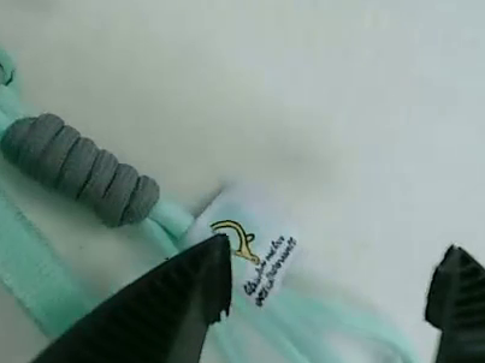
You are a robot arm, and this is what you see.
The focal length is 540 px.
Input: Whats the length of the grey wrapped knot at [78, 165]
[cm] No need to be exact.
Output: Measured along its longest side, the grey wrapped knot at [78, 165] is about 5 cm.
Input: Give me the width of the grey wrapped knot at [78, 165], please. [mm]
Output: Edge to edge, the grey wrapped knot at [78, 165] spans 17 mm.
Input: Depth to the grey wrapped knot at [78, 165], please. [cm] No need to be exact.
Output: The grey wrapped knot at [78, 165] has a depth from the camera of 15 cm.
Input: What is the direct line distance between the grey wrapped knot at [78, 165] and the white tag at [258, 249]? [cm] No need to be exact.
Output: A straight line from the grey wrapped knot at [78, 165] to the white tag at [258, 249] would be 6 cm long.
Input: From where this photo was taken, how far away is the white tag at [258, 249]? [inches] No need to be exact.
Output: In this image, the depth of the white tag at [258, 249] is roughly 7 in.
